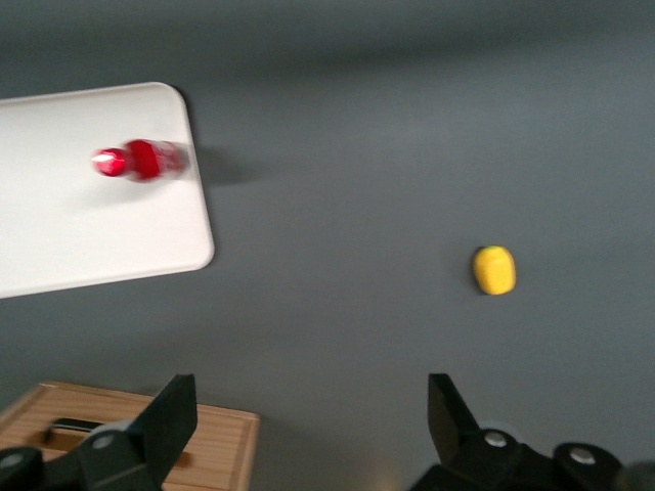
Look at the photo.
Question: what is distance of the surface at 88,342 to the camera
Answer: Approx. 603 millimetres

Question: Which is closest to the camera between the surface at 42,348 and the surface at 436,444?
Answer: The surface at 436,444

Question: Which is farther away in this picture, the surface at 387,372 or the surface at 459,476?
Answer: The surface at 387,372

